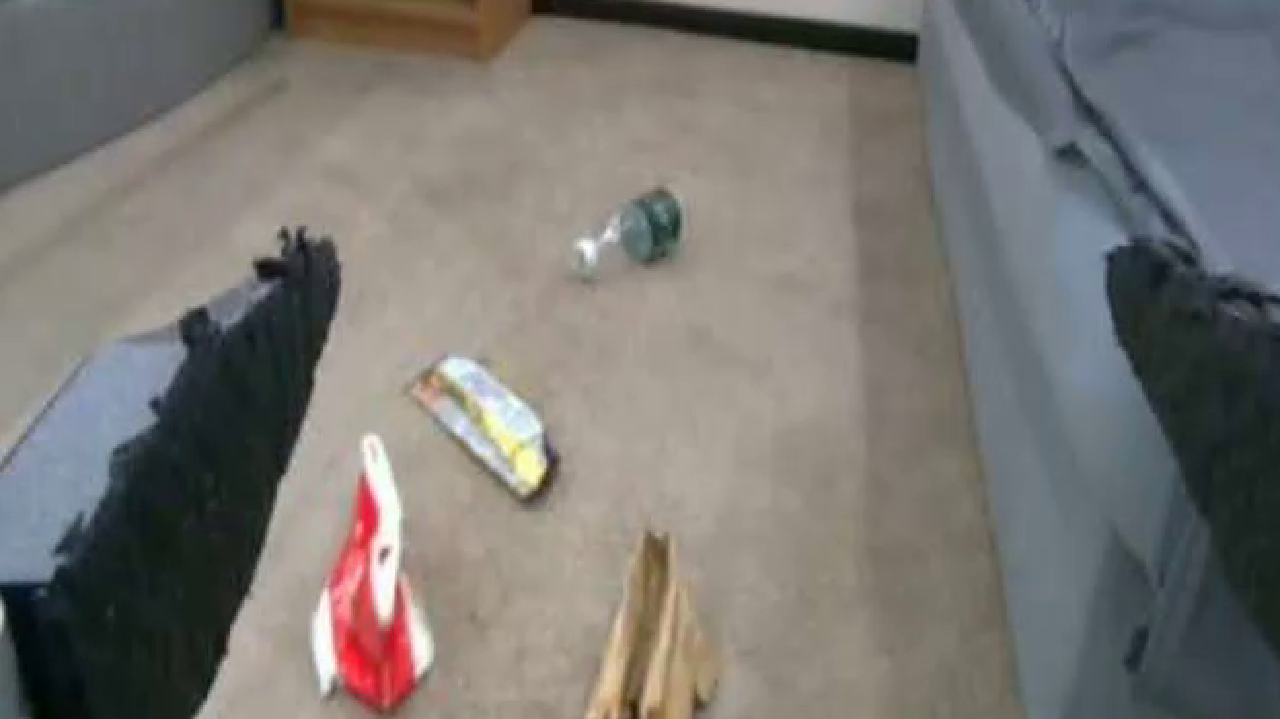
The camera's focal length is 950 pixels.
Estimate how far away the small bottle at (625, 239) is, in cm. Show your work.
Physical span ≈ 15.2 cm
Edges: (573, 266), (681, 212)
Apparent span = √((681 − 573)² + (266 − 212)²) = 121 px
Distance = focal length × physical span ÷ apparent span = 950 × 15.2 ÷ 121 = 119.3 cm
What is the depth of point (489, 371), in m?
1.001
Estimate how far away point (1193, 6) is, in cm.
94.7
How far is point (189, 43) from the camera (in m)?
1.527
